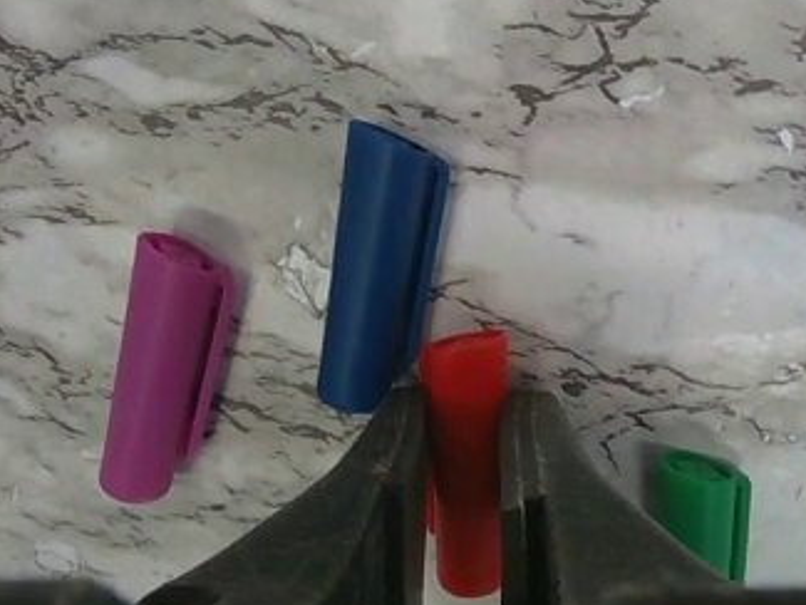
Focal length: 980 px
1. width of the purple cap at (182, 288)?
1.5 cm
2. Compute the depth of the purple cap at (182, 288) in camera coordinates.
13.9 cm
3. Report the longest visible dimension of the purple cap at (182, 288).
4.1 cm
